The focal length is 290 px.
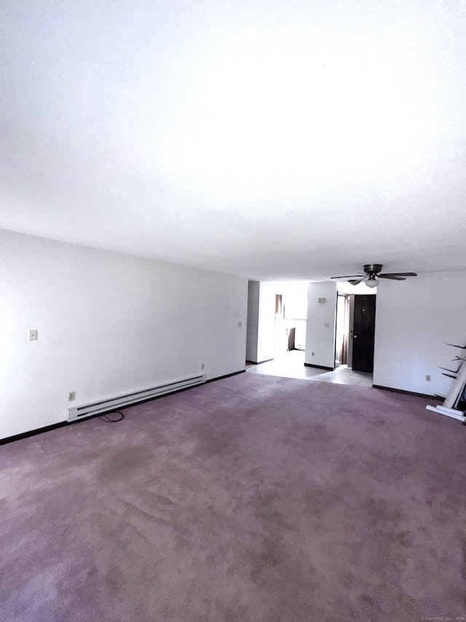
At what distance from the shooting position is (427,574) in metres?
1.71

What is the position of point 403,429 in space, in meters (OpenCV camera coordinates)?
(2.25, 1.56, 3.83)

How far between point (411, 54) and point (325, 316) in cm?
694

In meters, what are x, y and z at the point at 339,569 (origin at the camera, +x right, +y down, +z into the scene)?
(0.64, 1.54, 1.72)

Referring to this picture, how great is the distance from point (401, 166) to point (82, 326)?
369 cm

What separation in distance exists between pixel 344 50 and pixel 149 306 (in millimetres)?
4099

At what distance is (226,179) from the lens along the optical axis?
164 cm

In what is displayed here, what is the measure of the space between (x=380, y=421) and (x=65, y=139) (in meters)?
4.61

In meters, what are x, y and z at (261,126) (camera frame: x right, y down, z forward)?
(0.11, -0.75, 1.18)

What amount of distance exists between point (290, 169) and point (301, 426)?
10.7ft

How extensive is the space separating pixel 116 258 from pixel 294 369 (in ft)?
16.7

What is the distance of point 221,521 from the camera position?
2082mm

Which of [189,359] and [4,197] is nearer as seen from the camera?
[4,197]

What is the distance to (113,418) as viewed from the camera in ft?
12.7

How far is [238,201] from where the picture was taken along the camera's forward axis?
1.95 m

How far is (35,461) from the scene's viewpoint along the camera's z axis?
2.77 metres

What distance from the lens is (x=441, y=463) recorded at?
9.75ft

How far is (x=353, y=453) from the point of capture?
3.12 meters

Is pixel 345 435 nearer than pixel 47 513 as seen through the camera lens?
No

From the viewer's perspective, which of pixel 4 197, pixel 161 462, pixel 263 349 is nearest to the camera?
pixel 4 197

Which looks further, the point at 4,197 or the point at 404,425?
the point at 404,425

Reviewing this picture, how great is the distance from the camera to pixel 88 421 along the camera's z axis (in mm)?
3717

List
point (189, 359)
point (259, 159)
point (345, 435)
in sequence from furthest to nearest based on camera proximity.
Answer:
1. point (189, 359)
2. point (345, 435)
3. point (259, 159)
